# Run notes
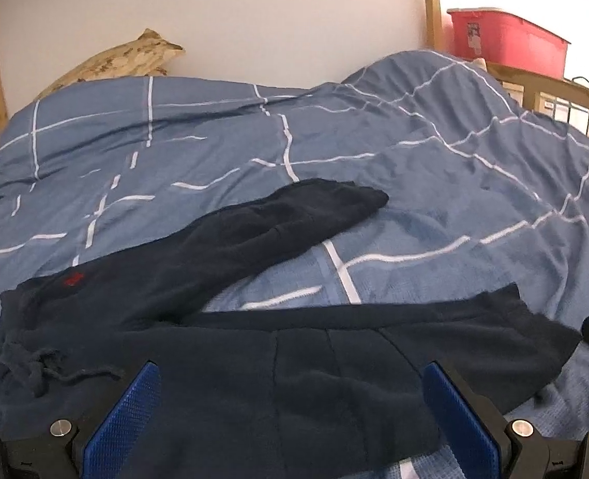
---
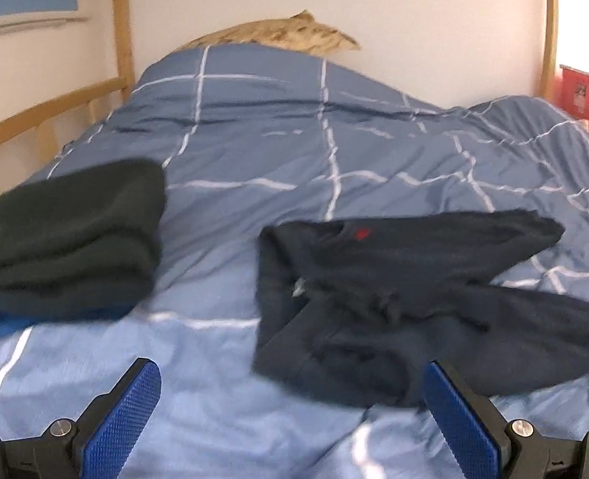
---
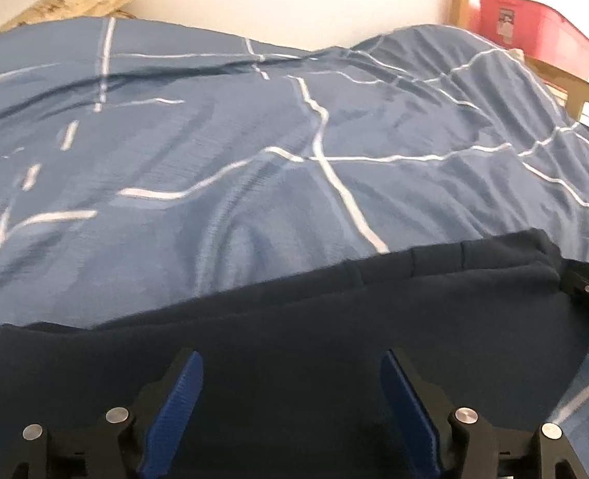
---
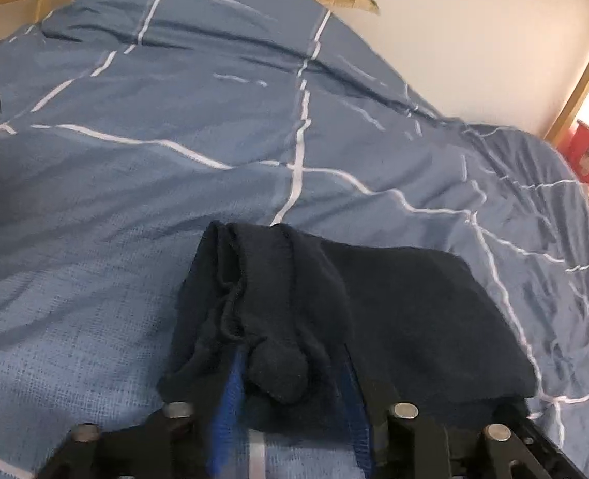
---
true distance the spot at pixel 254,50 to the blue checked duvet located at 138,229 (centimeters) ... 49.9
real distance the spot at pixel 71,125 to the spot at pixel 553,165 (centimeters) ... 119.6
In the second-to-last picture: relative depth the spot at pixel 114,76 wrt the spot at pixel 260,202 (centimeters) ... 22.6
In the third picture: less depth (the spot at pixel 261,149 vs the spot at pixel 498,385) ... spot at pixel 498,385
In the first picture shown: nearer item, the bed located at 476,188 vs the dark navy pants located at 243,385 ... dark navy pants
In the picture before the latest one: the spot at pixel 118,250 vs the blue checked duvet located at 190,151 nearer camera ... spot at pixel 118,250
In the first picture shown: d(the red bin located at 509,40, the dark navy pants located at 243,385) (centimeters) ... 129.3
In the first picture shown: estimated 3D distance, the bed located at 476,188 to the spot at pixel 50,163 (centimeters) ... 93.1
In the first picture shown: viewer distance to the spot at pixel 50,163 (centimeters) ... 63.6
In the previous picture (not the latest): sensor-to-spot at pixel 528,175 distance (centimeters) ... 31.8
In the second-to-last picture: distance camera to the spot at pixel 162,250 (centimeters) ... 20.1
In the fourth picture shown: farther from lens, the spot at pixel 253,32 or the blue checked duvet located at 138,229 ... spot at pixel 253,32
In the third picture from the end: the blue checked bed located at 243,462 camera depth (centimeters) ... 16.9
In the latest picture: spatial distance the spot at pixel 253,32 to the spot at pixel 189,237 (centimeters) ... 50.8
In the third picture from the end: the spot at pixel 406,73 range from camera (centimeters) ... 110.8
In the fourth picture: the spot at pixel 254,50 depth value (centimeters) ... 54.5
